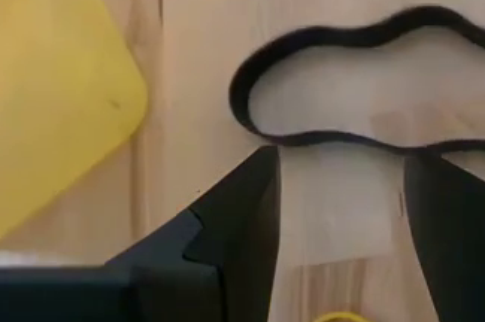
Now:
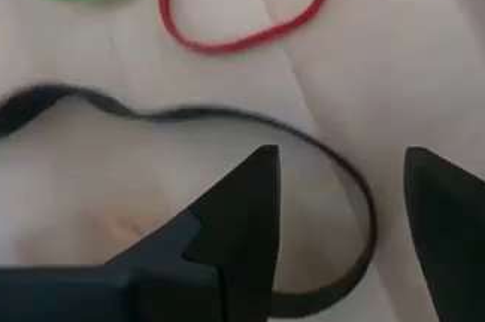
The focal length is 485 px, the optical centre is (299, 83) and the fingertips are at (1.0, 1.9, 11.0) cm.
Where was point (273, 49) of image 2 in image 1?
out of view
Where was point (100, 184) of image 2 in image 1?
[444, 87]
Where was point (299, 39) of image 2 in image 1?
out of view
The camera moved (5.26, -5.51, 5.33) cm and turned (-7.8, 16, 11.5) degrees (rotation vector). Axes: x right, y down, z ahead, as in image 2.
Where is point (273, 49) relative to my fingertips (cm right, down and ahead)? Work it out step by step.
In image 1: out of view, so can't triangulate
Depth: about 12.8 cm
Right of the camera = (x - centre x) * depth / focal length = (273 - 299) * 12.8 / 485 = -0.7 cm
Down from the camera = (y - centre y) * depth / focal length = (49 - 83) * 12.8 / 485 = -0.9 cm
From the fingertips = (right, down, depth) - fingertips = (-0.7, -0.9, 12.8) - (1.0, 1.9, 11.0) = (-1.7, -2.8, 1.8) cm
Between the fingers? no
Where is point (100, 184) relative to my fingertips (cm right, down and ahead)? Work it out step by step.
In image 1: (444, 87)
Lens distortion: small
Without the rotation = (444, 87) rotated by (7.8, -16, -11.5) degrees = (297, 7)
Parallax in x = 297 - 100 = 197 px
Pixels from centre = 297 - 299 = -2 px
Depth = (focal length * move right - pixels from centre * move ahead) / parallax = (485 * 5.26 - (-2) * 5.33) / 197 = (2551.1 - (-10.66)) / 197 = 2561.76 / 197 = 13.0 cm
Right of the camera = (x - centre x) * depth / focal length = (100 - 299) * 13.0 / 485 = -5.3 cm
Down from the camera = (y - centre y) * depth / focal length = (184 - 83) * 13.0 / 485 = 2.7 cm
From the fingertips = (right, down, depth) - fingertips = (-5.3, 2.7, 13.0) - (1.0, 1.9, 11.0) = (-6.3, 0.8, 2.0) cm
Between the fingers? no
